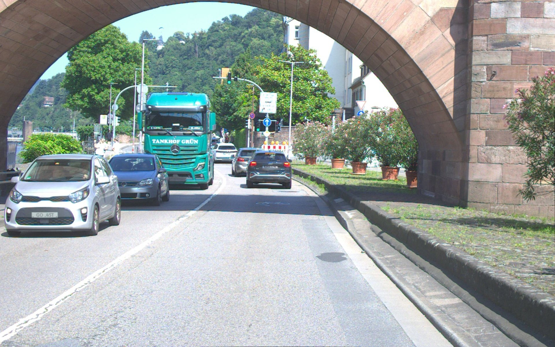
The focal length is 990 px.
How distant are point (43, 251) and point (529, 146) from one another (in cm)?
777

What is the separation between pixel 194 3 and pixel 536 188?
1410cm

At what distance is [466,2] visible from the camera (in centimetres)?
2058

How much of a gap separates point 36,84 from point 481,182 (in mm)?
13375

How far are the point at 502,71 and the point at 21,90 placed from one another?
1321 centimetres

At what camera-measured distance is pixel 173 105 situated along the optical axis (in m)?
37.6

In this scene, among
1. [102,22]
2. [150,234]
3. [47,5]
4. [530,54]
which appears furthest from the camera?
[102,22]

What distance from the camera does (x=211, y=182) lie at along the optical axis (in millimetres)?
37555

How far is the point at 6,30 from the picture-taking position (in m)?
21.8

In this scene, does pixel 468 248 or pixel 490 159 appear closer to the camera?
pixel 468 248

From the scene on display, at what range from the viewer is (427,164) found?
90.1 feet

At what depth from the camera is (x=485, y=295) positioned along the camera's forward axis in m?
9.54

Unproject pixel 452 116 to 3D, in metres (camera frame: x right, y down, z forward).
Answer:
(3.83, -1.15, 21.40)

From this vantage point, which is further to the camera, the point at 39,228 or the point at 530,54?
the point at 530,54

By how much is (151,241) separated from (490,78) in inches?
304

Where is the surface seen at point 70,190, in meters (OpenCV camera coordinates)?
(-3.65, 0.37, 17.64)

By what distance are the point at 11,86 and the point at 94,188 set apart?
8567 millimetres

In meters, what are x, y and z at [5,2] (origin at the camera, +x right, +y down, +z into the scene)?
(-5.70, -3.50, 20.85)

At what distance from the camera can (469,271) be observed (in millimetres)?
10498

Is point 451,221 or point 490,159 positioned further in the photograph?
point 490,159

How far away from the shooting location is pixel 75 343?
306 inches

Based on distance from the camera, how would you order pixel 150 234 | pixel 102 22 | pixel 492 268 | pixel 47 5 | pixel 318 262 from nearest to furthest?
pixel 492 268, pixel 318 262, pixel 150 234, pixel 47 5, pixel 102 22

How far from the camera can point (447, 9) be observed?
20.6 meters
